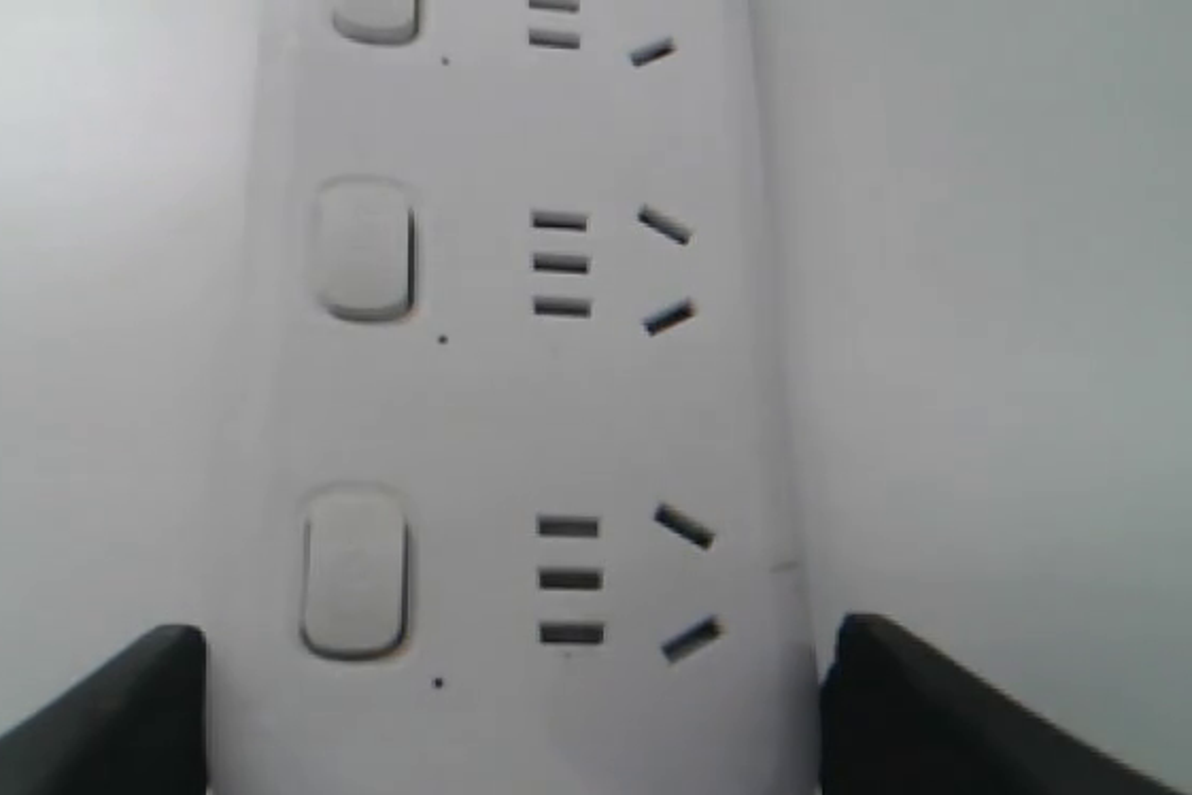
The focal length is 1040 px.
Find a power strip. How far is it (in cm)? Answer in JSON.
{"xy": [508, 634], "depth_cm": 11.8}
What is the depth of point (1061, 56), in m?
0.199
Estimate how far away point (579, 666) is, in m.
0.118
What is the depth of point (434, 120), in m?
0.140
